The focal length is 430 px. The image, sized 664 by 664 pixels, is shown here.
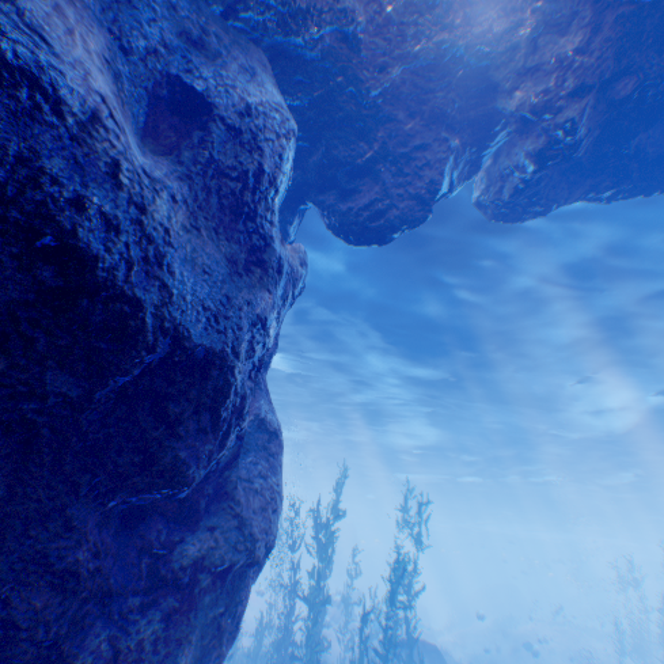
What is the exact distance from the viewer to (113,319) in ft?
9.59

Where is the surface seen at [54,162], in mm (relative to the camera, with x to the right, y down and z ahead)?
(-1656, -1003, 2528)

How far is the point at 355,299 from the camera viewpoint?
14.2 meters

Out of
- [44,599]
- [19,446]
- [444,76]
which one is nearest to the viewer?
[19,446]

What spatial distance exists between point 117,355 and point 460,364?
16.0 m

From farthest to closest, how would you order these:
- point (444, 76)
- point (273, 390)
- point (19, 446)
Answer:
point (273, 390)
point (444, 76)
point (19, 446)

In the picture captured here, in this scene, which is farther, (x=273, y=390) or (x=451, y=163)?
(x=273, y=390)

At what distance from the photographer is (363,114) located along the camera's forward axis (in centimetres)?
638

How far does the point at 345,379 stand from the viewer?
20.1 meters

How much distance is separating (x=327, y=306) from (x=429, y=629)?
93.3 ft

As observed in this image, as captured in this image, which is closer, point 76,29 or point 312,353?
point 76,29

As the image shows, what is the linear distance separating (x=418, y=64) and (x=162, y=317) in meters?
4.77

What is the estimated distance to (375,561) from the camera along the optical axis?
179 ft

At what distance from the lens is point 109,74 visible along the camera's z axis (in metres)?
3.56

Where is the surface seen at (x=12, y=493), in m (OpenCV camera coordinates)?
(-2.24, 1.13, 2.77)

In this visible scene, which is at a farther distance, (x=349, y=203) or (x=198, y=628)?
(x=349, y=203)

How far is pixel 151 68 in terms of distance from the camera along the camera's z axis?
4.05m

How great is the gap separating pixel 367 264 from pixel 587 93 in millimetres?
7126

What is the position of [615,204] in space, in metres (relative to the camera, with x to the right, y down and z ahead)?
(6.00, -2.67, 10.14)

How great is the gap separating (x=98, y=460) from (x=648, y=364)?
18103 mm

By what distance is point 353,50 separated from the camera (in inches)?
219

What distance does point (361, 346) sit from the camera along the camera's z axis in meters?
17.1

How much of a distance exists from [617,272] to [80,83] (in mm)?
12797
